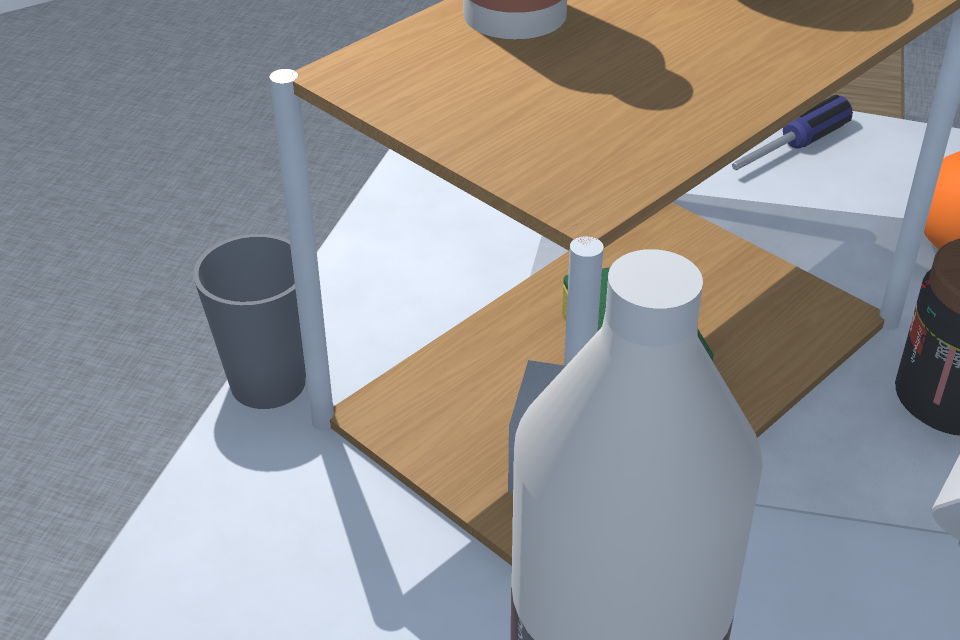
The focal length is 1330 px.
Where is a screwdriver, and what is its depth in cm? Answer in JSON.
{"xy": [806, 128], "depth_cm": 102.2}
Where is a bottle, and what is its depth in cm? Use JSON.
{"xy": [634, 476], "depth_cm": 43.7}
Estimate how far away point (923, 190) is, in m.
0.801
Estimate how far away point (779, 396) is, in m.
0.815
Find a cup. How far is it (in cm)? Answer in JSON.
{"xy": [254, 327], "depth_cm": 76.8}
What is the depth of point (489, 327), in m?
0.865
